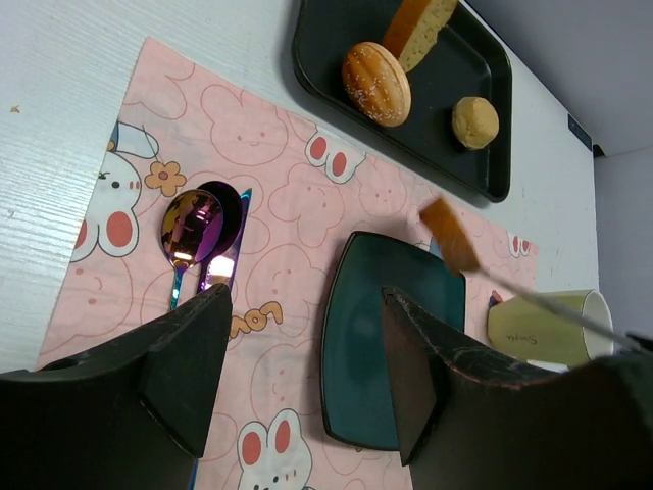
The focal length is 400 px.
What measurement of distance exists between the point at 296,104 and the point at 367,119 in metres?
0.068

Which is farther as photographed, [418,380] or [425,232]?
[425,232]

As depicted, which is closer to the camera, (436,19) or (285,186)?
(285,186)

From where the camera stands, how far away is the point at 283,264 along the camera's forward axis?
322 mm

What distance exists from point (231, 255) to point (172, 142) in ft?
0.296

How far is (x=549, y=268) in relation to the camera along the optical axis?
610mm

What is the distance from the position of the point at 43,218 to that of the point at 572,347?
0.464 meters

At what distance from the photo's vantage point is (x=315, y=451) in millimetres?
320

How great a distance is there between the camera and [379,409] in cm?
34.6

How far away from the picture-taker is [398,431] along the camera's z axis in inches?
4.51

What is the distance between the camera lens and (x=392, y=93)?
0.354 meters

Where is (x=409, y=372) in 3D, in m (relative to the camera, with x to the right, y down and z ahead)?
(0.023, 0.031, 0.099)

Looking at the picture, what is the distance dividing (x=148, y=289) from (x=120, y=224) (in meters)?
0.046

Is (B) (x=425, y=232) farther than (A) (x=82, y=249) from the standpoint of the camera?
Yes

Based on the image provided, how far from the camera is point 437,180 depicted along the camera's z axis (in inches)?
18.26

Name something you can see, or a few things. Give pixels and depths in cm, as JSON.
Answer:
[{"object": "bread", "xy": [474, 124], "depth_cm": 46.7}, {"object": "plate", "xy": [357, 347], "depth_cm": 33.9}]

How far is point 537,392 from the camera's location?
0.043 meters

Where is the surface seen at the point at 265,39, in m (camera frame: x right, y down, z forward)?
(-0.046, -0.181, 0.343)
